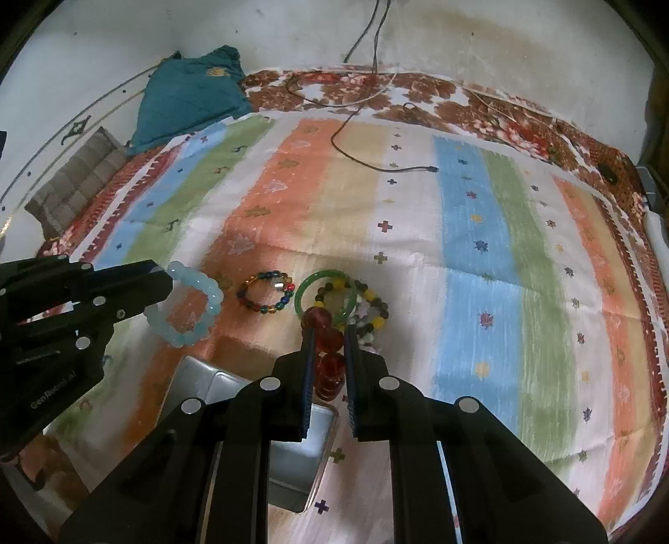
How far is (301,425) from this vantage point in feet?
0.219

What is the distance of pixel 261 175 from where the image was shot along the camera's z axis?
1.395 feet

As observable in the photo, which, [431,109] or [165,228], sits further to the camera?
[431,109]

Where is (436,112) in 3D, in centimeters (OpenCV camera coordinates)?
(28.4, -44.6, 56.7)

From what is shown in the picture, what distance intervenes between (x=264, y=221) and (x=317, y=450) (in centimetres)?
30.3

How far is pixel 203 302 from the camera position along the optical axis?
0.283 meters

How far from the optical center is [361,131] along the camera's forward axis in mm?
503

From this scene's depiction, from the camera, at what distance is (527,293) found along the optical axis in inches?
10.80

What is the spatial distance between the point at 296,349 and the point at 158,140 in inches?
29.06

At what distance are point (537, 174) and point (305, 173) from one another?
0.548 meters

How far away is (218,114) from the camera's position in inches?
23.02

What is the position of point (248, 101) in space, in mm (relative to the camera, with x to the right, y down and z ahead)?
(-265, -535, 634)

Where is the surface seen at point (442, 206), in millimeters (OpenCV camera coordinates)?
(170, -105, 367)

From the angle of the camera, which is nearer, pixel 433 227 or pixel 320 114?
pixel 433 227

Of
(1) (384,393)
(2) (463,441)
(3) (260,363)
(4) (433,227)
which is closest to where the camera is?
(2) (463,441)

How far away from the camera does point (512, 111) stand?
545mm

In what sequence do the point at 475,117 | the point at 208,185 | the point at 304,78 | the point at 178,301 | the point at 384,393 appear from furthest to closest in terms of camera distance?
the point at 304,78
the point at 475,117
the point at 208,185
the point at 178,301
the point at 384,393

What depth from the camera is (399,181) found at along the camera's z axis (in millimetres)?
403

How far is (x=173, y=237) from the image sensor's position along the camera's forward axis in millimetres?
351

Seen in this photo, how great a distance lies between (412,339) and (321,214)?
0.215m

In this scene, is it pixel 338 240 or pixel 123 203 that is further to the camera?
pixel 123 203

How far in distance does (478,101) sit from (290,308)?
81.4cm

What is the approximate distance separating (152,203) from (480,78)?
1.019 m
